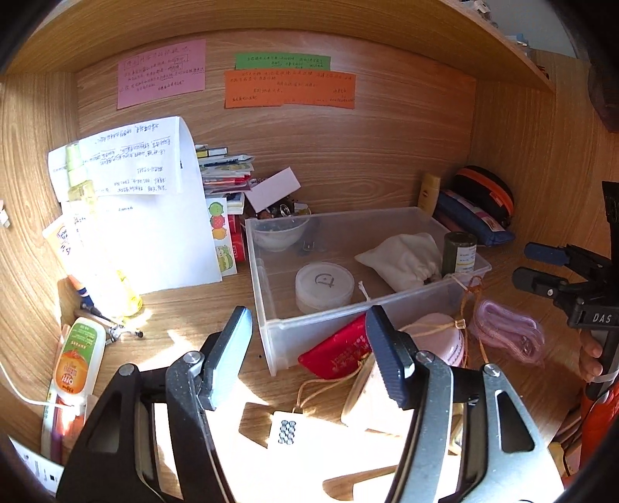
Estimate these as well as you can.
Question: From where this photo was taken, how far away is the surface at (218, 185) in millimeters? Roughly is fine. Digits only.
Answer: 245

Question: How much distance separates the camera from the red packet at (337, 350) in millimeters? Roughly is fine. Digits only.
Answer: 175

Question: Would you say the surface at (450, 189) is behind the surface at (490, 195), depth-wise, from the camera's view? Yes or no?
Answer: Yes

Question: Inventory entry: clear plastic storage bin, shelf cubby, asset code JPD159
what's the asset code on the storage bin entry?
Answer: JPD159

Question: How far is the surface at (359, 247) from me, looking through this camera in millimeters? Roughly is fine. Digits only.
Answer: 346

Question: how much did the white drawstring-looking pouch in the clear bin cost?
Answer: Can't tell the pouch's price from a photo.

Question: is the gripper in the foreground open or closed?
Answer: It's open.

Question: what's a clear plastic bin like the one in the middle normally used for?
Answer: It's normally used for storing and organizing small items.

